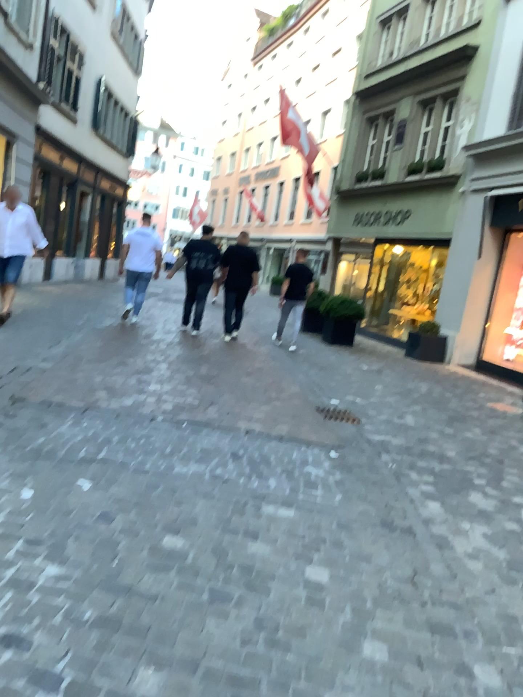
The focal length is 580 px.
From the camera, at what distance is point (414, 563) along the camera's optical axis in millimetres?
2826

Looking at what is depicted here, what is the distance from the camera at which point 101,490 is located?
2990mm

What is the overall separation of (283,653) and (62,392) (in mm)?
3402

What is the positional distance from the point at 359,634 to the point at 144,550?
0.93 meters

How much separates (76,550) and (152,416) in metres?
2.21

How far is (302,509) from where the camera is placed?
3221 millimetres

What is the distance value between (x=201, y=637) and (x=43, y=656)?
50 centimetres

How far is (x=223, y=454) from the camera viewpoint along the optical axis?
3896 mm

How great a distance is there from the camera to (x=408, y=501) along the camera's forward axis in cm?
371

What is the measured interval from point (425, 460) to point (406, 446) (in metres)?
0.32

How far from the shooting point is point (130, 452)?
365 centimetres

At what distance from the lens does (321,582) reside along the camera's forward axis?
8.09 feet

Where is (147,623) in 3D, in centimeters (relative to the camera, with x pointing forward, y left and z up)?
(198, 39, -96)

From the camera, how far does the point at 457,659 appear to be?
212 cm

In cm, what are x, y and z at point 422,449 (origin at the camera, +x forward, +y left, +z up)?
(498, -139, -93)

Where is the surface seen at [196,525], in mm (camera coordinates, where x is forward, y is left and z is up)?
(2766, 307, -879)

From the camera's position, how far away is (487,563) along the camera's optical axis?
2.97 meters
